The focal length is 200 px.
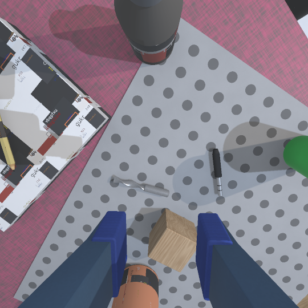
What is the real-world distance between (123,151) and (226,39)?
19.3cm

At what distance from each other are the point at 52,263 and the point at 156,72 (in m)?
0.338

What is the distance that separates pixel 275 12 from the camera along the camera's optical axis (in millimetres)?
232

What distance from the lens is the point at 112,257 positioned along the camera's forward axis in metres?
0.074

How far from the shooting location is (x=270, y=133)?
0.264 m

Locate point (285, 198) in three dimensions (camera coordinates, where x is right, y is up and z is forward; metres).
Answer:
(0.195, -0.066, 0.287)

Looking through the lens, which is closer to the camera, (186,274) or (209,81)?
(209,81)

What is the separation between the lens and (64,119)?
23.7cm

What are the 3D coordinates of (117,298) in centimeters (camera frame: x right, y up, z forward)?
(-5.0, -19.8, 27.1)

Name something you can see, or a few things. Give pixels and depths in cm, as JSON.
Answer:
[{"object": "box", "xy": [29, 120], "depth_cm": 23.8}, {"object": "plug", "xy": [217, 170], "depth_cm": 26.9}, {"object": "pencil", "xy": [0, 131], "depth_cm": 23.5}, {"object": "bottle", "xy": [150, 27], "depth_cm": 14.2}, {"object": "cube", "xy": [172, 241], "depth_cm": 25.1}]

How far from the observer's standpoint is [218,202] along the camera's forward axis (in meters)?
0.291

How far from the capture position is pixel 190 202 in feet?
0.959

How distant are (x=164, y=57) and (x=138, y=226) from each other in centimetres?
23.8

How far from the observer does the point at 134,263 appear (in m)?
0.321

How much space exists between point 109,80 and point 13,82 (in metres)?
0.109

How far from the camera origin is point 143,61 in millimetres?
241
